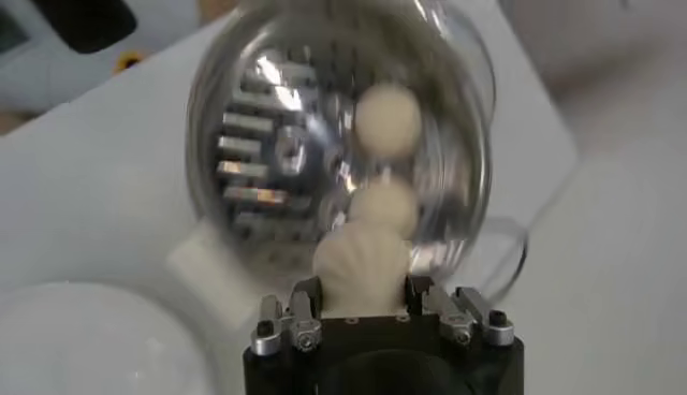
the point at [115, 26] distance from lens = 33.3 in
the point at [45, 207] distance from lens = 15.3 in
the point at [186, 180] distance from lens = 18.0 in
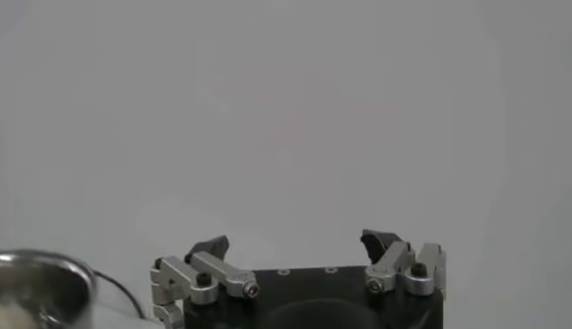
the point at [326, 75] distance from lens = 18.4 in
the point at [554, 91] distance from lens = 15.6 in
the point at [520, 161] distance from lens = 16.3 in
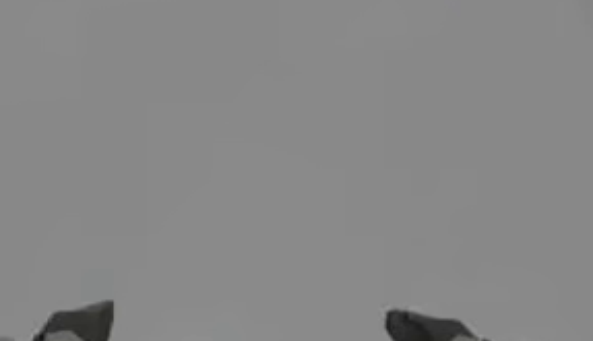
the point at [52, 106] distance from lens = 19.4 in
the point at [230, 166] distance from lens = 22.2 in
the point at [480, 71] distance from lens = 26.1 in
